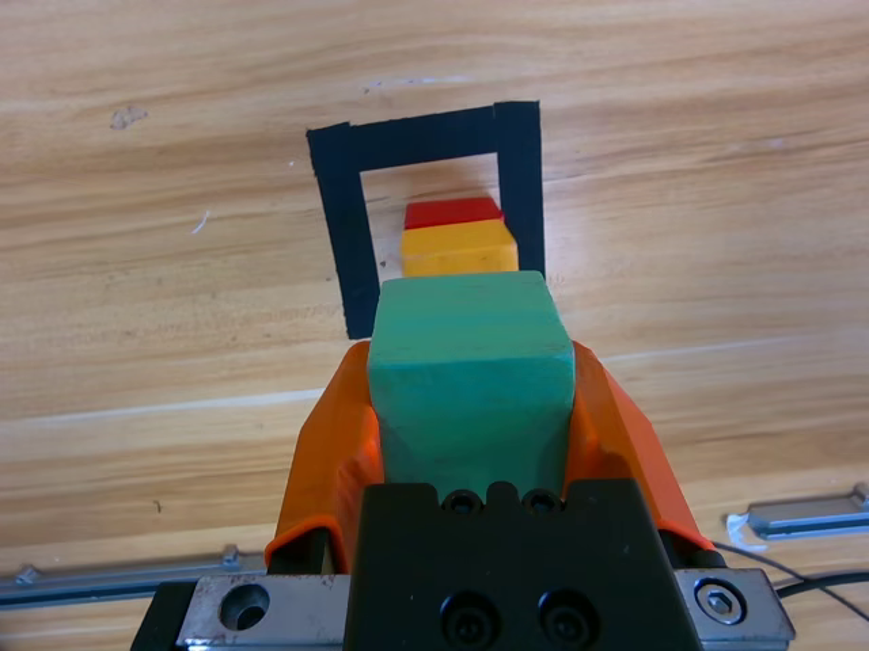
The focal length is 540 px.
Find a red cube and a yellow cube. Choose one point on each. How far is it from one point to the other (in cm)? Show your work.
Red cube: pixel (451, 212), depth ≈ 22.6 cm
Yellow cube: pixel (460, 250), depth ≈ 17.8 cm
Gap across the image ≈ 2.3 cm
Depth gap = 22.6 - 17.8 = 4.8 cm
Straight-line distance = √(gap across the image² + depth gap²) = √(2.3² + 4.8²) = 5.3 cm
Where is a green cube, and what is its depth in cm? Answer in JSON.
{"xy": [469, 370], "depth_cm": 11.2}
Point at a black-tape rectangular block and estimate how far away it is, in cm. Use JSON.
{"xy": [424, 143], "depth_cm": 23.7}
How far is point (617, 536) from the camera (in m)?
0.076
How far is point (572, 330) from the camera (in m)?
0.275
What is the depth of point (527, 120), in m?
0.233
